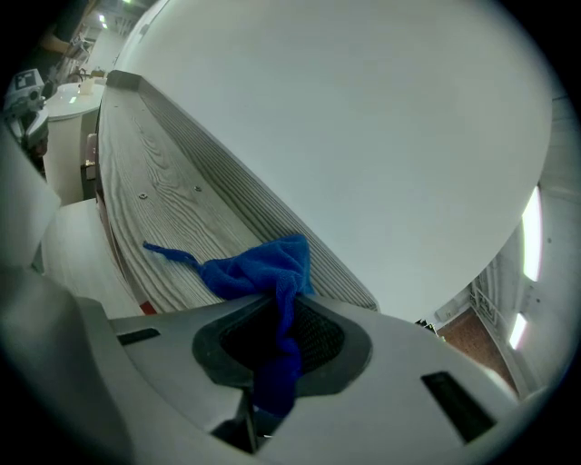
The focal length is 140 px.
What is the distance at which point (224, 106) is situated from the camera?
138mm

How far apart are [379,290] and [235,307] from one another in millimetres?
157

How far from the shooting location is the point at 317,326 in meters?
0.073

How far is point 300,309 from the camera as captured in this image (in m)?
0.092

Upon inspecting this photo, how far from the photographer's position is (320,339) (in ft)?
0.222

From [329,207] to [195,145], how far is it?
202mm

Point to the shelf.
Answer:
(168, 204)

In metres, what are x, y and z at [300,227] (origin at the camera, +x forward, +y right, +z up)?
(0.147, 0.013, -0.001)

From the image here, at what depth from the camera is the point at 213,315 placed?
63mm

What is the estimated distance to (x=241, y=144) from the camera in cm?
14.7

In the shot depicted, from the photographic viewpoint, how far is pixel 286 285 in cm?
10.1

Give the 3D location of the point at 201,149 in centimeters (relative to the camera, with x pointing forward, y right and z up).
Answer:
(15.5, -12.1, 10.8)

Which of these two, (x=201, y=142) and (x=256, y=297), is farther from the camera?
(x=201, y=142)

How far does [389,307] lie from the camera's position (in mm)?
135

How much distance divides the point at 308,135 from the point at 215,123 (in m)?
0.133

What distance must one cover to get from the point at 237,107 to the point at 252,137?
0.053 metres

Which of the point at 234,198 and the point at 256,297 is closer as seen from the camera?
the point at 256,297

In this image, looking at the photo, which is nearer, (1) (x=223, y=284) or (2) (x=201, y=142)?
(1) (x=223, y=284)
